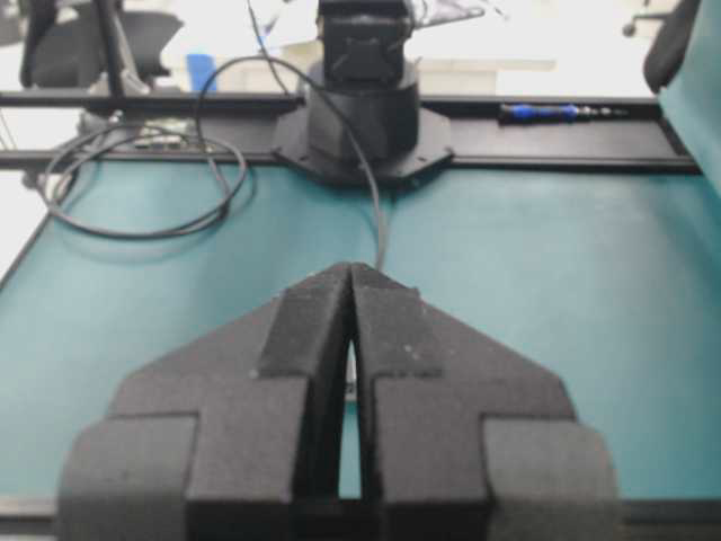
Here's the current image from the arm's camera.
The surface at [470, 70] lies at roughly 126 cm from the camera.
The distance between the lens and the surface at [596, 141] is 73 cm.
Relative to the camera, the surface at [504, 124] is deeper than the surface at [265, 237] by 18 cm.
